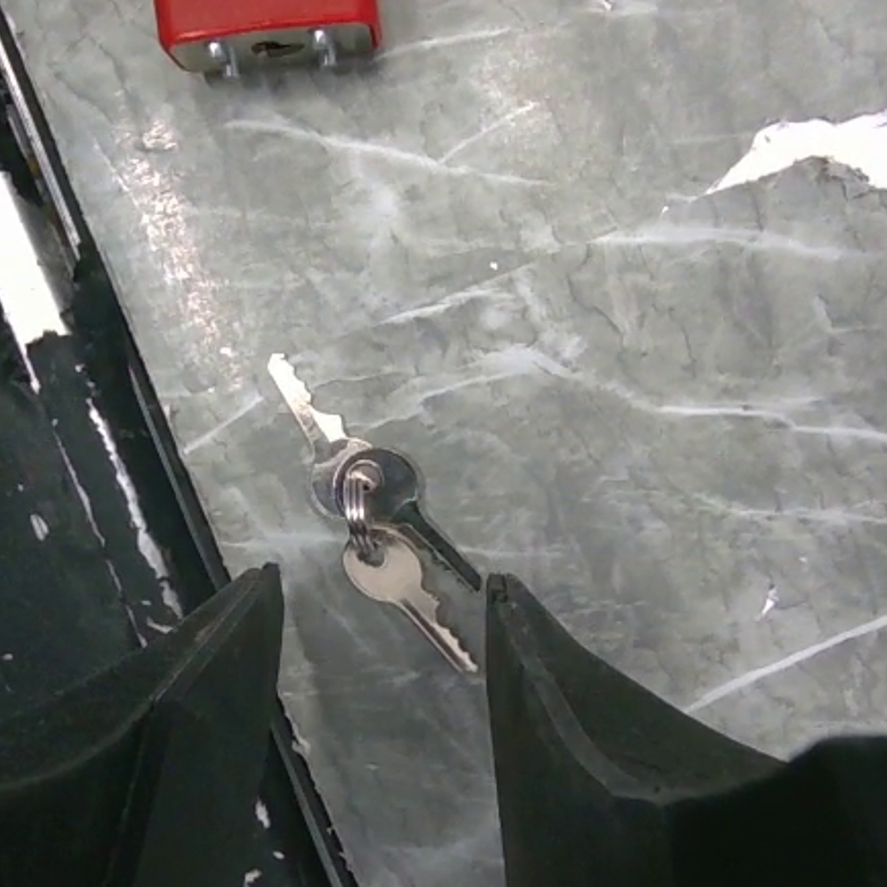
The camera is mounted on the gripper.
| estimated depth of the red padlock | 133 mm |
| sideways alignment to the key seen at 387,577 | right 1 mm |
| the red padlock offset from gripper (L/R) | left 9 mm |
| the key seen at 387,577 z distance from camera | 160 mm |
